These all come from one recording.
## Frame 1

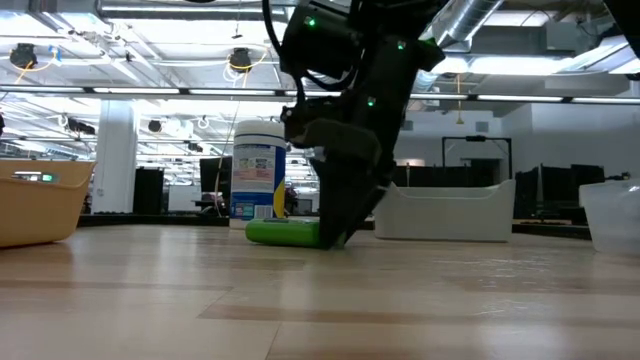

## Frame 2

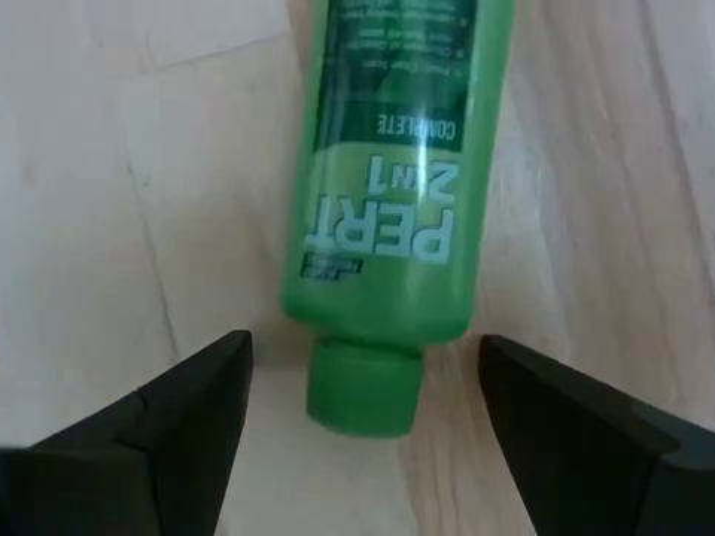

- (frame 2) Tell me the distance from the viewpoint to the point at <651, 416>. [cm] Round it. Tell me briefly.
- 7 centimeters.
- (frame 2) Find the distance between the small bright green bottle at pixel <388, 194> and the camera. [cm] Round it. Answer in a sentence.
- That's 8 centimeters.
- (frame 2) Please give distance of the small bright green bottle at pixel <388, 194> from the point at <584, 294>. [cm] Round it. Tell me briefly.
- About 6 centimeters.
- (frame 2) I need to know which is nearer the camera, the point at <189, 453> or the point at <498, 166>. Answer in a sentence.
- The nearer one is the point at <189, 453>.
